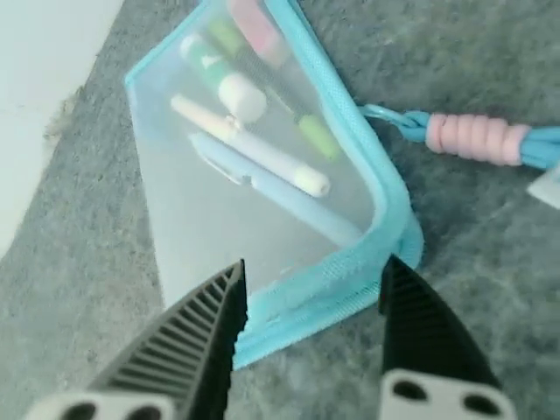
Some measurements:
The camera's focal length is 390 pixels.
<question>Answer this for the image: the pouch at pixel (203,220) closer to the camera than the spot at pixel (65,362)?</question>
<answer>Yes.</answer>
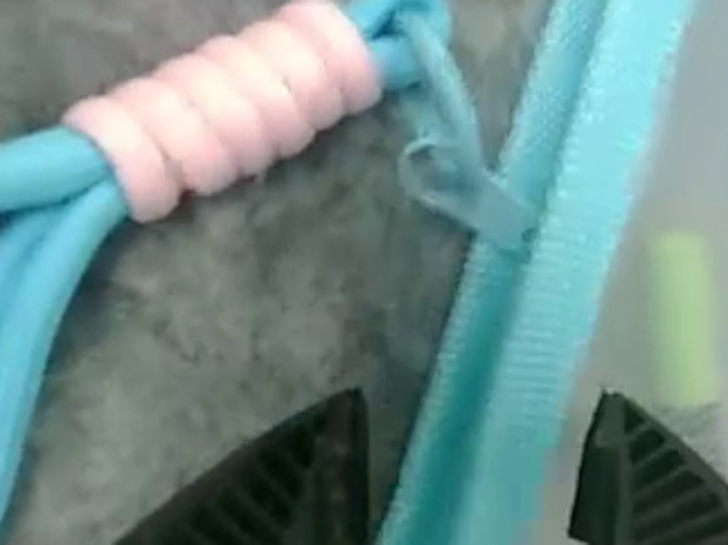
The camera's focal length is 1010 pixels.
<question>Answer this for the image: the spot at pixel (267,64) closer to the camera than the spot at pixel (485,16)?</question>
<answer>Yes.</answer>
